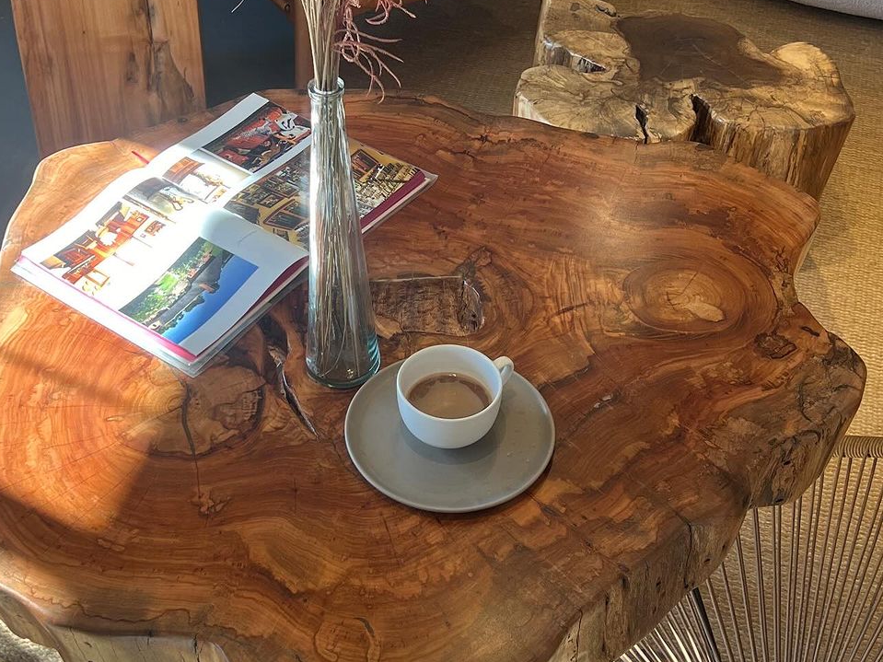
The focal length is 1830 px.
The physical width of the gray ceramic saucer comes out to 0.16 meters.
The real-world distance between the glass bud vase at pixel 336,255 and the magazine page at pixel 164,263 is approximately 0.24 meters.
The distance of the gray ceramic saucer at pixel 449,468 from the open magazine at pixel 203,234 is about 0.36 meters.
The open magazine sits 1.64 meters from the camera.
